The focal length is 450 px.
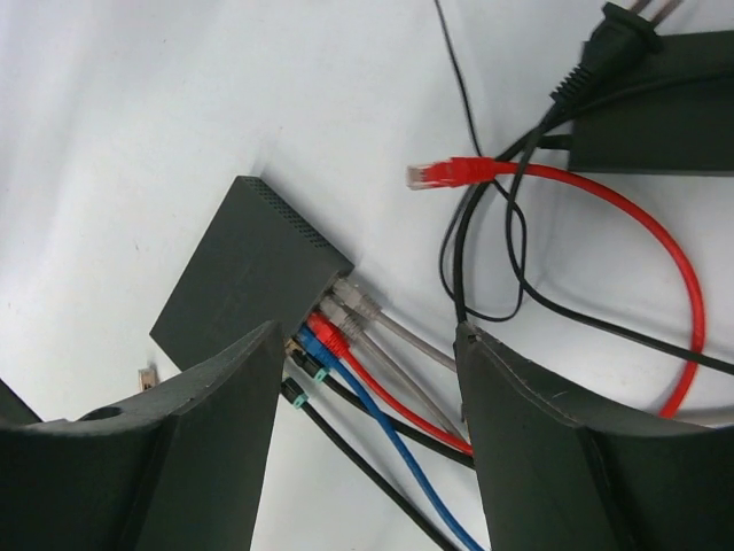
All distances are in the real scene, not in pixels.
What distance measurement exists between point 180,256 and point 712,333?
36.1cm

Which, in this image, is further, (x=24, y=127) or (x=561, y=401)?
(x=24, y=127)

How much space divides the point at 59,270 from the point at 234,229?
0.828 ft

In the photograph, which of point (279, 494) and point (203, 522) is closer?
point (203, 522)

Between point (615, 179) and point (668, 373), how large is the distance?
10.6 cm

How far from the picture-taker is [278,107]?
306 millimetres

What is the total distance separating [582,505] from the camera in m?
0.062

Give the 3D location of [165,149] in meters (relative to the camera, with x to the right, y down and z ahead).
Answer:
(-0.164, -0.102, 0.354)

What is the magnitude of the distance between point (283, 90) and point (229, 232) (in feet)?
0.341

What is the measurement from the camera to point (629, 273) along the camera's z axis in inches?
9.23

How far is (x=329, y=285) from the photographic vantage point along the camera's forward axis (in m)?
0.290

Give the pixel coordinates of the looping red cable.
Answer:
[690, 274]

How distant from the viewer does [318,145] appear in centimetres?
29.9

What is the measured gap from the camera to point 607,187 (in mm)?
232

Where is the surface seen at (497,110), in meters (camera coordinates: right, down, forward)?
(0.070, -0.094, 0.249)

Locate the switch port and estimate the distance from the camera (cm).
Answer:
(325, 301), 30.0 cm

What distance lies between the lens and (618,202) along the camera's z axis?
0.224 m

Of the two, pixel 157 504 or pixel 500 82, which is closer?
pixel 157 504

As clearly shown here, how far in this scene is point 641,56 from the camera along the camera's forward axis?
0.199 metres
